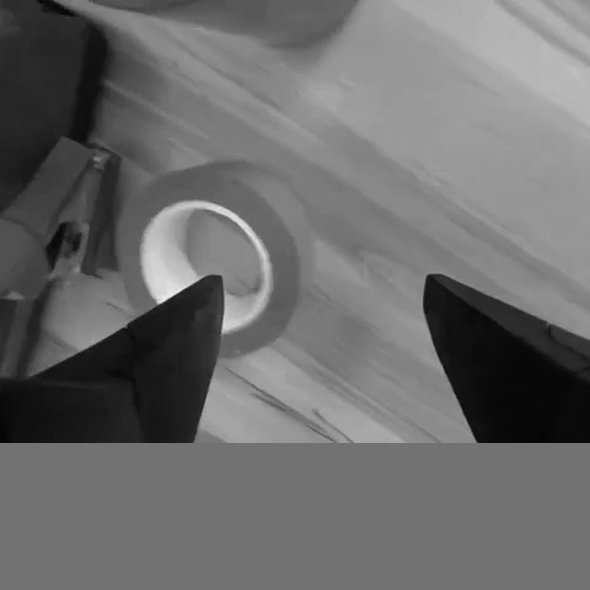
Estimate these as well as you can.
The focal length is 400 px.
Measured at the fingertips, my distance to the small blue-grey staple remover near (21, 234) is 95 millimetres.
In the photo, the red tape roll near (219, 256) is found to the left of the gripper.
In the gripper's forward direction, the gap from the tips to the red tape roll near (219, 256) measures 41 millimetres.
